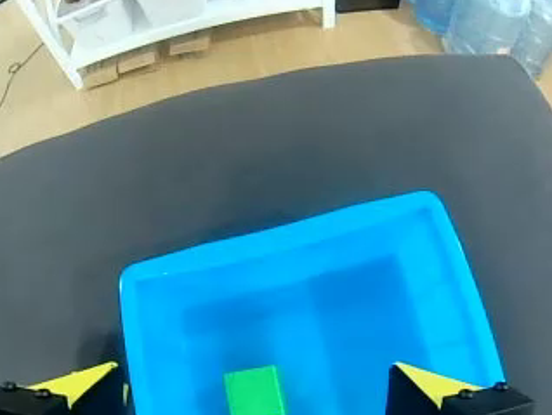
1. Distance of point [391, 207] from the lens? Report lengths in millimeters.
About 174 mm.
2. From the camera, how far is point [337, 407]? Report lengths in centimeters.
The depth is 19.4 cm.
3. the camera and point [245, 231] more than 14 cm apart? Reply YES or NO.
YES
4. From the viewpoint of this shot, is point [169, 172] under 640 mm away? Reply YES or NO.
YES
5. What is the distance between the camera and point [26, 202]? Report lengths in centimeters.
Roughly 28.8 cm from the viewpoint.
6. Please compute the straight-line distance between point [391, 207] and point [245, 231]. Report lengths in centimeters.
Roughly 11.3 cm in a straight line.
